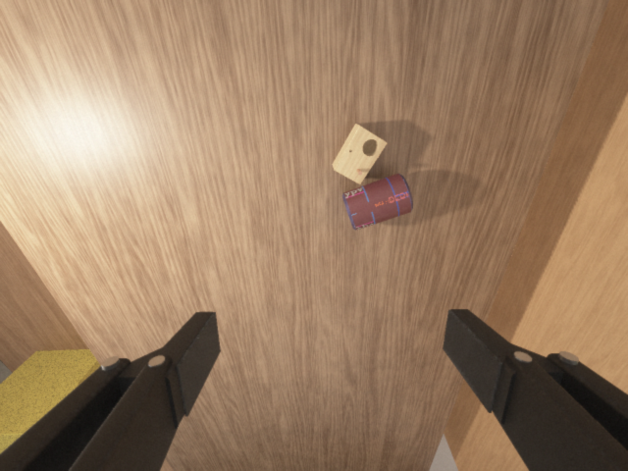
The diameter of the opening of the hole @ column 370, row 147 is 2.7 centimeters.
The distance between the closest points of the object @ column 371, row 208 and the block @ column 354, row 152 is 0.8 centimeters.
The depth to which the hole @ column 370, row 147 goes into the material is 2.4 centimeters.
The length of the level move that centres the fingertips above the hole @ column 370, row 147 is 9.1 centimeters.
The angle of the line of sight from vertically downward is 28°.
